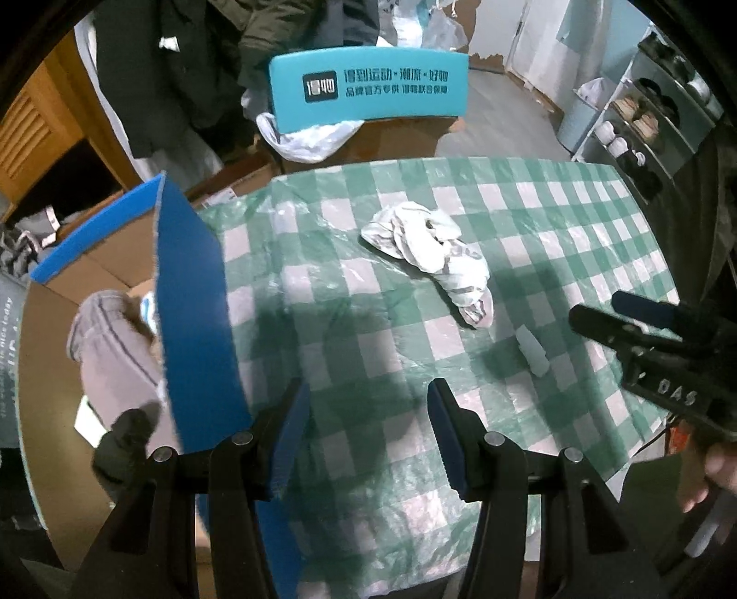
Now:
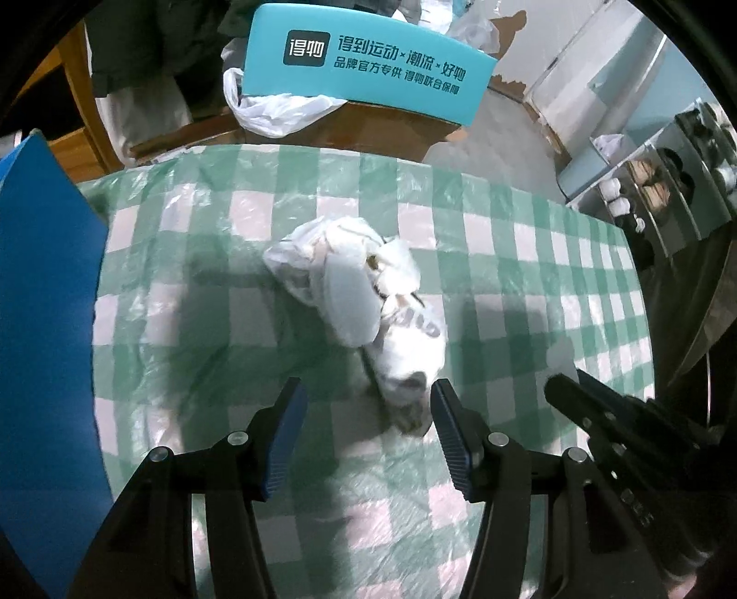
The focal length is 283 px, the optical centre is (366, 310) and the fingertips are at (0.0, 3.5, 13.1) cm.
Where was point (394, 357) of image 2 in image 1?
[457, 276]
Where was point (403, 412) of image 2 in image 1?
[469, 309]
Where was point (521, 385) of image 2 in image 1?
[553, 297]
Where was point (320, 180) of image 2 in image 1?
[376, 183]
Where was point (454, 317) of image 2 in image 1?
[490, 255]
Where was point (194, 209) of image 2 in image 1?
[297, 217]
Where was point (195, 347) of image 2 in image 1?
[326, 300]
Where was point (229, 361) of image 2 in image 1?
[351, 305]
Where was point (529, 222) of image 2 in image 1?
[527, 180]
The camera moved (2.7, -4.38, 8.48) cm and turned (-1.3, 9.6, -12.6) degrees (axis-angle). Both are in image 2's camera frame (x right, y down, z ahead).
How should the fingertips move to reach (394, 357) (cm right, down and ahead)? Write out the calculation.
Match in image 1: (457, 276)
Lens distortion: small
With the camera's turn undone = (457, 276) rotated by (1.3, -9.6, 12.6) degrees = (413, 286)
Shift in y = 286 - 357 = -71 px
Pixels from centre = 286 - 310 = -24 px
Depth = (focal length × move down - pixels from centre × move ahead) / shift = (283 × (-4.38) - (-24) × 8.48) / (-71) = (-1239.54 - (-203.52)) / (-71) = -1036.02 / (-71) = 14.6 cm
Right of the camera = (x - centre x) × depth / focal length = (394 - 366) × 14.6 / 283 = 1.4 cm
Down from the camera = (y - centre y) × depth / focal length = (357 - 310) × 14.6 / 283 = 2.4 cm
From the fingertips = (right, down, depth) - fingertips = (1.4, 2.4, 14.6) - (0.0, 3.5, 13.1) = (1.4, -1.1, 1.5) cm
Is that point where the fingertips would close? no
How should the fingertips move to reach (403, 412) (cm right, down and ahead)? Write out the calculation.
Match in image 1: (469, 309)
Lens distortion: small
With the camera's turn undone = (469, 309) rotated by (1.3, -9.6, 12.6) degrees = (417, 319)
Shift in y = 319 - 412 = -93 px
Pixels from centre = 319 - 310 = 9 px
Depth = (focal length × move down - pixels from centre × move ahead) / shift = (283 × (-4.38) - 9 × 8.48) / (-93) = (-1239.54 - 76.32) / (-93) = -1315.86 / (-93) = 14.1 cm
Right of the camera ≈ 1.9 cm
Down from the camera ≈ 5.4 cm
From the fingertips = (right, down, depth) - fingertips = (1.9, 5.4, 14.1) - (0.0, 3.5, 13.1) = (1.9, 1.9, 1.0) cm
Is that point where the fingertips would close? no
